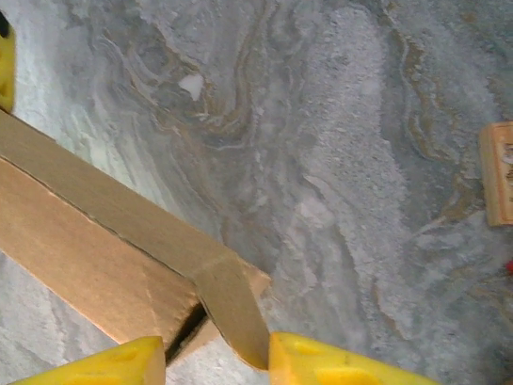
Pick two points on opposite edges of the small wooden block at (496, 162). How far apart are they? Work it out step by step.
Real span ~ 6.0 cm
Edges: (496, 122), (496, 226)
Span in pixels = 226 - 122 = 104 px
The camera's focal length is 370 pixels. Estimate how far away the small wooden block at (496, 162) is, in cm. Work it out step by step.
Distance from the camera = focal length * real span / span in pixels = 370 * 6.0 / 104 = 21.3 cm
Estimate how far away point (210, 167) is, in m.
0.267
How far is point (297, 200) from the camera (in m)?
0.249
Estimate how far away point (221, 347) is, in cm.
24.7
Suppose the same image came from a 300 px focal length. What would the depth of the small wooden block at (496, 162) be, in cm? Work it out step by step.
Distance from the camera = focal length * real span / span in pixels = 300 * 6.0 / 104 = 17.3 cm
